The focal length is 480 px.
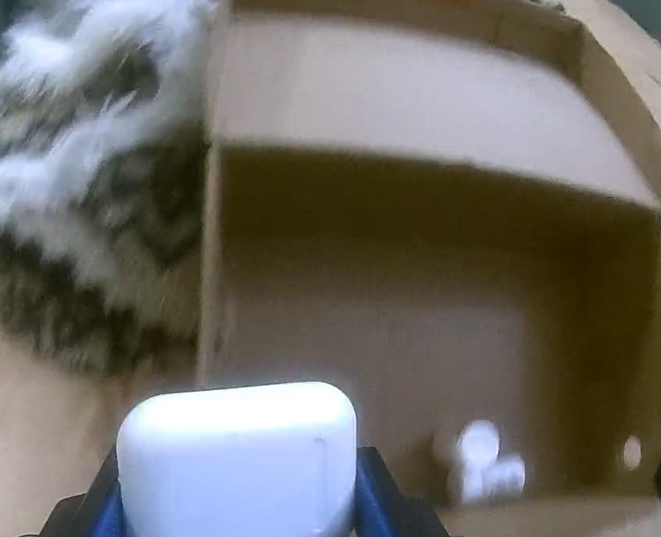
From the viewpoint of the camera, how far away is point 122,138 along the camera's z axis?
0.260 metres

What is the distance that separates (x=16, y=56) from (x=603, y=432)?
52.3cm

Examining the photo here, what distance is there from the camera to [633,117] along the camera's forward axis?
0.972 feet

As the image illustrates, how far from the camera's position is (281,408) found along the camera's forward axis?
99mm

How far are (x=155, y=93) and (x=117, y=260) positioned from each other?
0.104 metres

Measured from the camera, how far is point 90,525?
0.248 feet

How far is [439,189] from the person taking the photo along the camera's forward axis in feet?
0.858

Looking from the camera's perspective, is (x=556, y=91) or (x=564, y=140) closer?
(x=564, y=140)

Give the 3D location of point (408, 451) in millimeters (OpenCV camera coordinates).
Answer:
(53, 114, 292)

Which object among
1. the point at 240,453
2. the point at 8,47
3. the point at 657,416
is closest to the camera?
the point at 240,453

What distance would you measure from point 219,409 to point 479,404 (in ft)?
0.846

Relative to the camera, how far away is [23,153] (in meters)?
0.268

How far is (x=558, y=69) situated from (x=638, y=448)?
0.300 meters

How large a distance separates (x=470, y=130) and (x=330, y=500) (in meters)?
0.222

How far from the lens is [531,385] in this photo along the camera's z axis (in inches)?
12.73

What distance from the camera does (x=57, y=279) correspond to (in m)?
0.252

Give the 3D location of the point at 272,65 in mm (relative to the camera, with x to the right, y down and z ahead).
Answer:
(-30, -121, 269)

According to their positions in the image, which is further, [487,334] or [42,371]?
[487,334]

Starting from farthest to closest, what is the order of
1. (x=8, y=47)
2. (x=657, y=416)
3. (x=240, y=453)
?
(x=8, y=47)
(x=657, y=416)
(x=240, y=453)

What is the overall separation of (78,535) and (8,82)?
35.3 centimetres

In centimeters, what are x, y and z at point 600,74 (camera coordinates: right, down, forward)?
(22.4, -16.1, 32.7)

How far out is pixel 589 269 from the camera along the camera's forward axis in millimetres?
343

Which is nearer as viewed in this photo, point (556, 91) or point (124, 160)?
point (124, 160)
